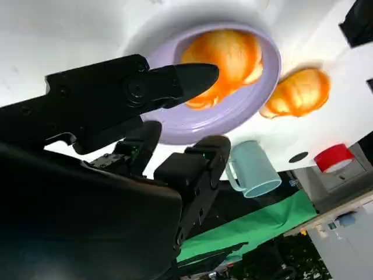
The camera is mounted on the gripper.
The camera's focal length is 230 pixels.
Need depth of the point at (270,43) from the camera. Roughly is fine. 23cm
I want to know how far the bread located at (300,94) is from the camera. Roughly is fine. 32cm
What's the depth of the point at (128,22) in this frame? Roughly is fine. 20cm
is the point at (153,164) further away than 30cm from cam yes
